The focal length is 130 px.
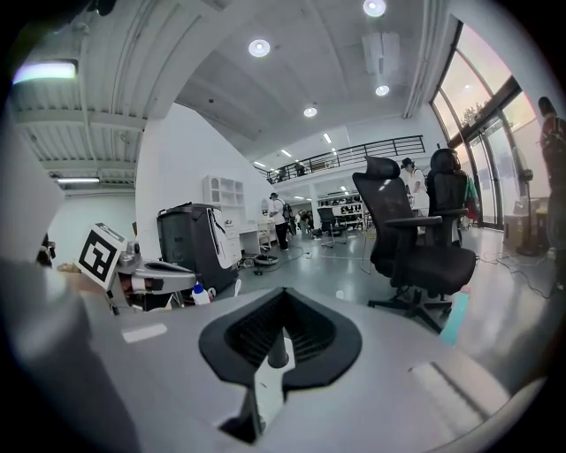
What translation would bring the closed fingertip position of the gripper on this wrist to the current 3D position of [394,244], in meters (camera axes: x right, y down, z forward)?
(0.650, 0.072, 0.549)

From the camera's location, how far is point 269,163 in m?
7.792

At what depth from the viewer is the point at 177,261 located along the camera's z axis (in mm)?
1140

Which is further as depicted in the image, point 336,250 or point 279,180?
point 279,180

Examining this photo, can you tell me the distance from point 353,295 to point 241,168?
12.726 feet

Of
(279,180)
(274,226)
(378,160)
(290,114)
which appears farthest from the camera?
(279,180)

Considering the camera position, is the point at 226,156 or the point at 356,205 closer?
the point at 226,156

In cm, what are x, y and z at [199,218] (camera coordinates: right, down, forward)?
(-91.9, -5.8, 127.3)

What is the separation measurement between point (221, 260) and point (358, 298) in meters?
1.510

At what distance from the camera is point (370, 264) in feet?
5.572

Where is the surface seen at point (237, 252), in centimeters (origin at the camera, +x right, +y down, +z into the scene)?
(-97.2, 58.4, 255.3)

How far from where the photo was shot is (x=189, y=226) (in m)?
1.169

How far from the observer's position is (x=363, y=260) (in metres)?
1.887

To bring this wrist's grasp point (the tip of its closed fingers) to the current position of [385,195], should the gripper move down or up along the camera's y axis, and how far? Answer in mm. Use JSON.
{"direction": "up", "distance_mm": 236}

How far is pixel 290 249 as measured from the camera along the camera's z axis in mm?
3297

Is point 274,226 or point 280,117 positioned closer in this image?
point 274,226

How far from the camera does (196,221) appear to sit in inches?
48.68

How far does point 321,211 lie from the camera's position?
3.269 m

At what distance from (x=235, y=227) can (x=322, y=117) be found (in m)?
5.960

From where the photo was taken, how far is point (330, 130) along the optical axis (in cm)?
505.7

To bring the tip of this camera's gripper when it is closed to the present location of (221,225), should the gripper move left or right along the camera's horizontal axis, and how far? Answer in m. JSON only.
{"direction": "left", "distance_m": 0.804}

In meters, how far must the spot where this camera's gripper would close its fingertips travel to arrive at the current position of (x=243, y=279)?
1.890

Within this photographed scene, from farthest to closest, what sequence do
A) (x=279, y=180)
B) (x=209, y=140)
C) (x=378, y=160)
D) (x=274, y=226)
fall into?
(x=279, y=180) → (x=274, y=226) → (x=209, y=140) → (x=378, y=160)

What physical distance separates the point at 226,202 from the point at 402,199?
3.052 metres

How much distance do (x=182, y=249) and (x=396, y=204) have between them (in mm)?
1873

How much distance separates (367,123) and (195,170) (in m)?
6.766

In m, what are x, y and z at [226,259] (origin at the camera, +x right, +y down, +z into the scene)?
(-0.740, 0.454, 1.560)
